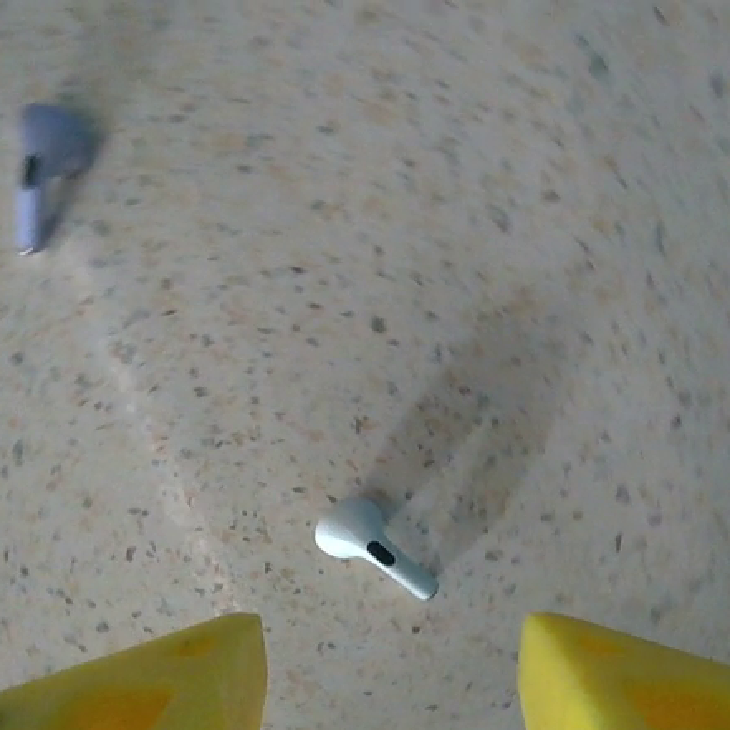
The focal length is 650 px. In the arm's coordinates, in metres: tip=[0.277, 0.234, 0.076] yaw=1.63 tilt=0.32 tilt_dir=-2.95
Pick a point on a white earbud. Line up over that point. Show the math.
White earbud: pixel (351, 528)
Going straight down, the gripper lands at: (402, 507)
Gap right in the image: about -0.011 m
Gap up in the image: about -0.001 m
Image right, in the arm's axes = (cos(yaw), sin(yaw)) = (cos(1.63), sin(1.63)) = (-0.059, 0.998)
Image up, in the arm's axes = (-sin(yaw), cos(yaw)) = (-0.998, -0.059)
Move = gap right * image right + gap up * image up = -0.011 * (-0.059, 0.998) + (-0.001) * (-0.998, -0.059) = (0.002, -0.011) m
New position = tip + move = (0.277, 0.234) + (0.002, -0.011) = (0.279, 0.223) m
Length of the move = sqrt(0.002^2 + (-0.011)^2) = 0.011 m
Lined up already (within 0.02 m)? 0.011 < 0.02, so yes
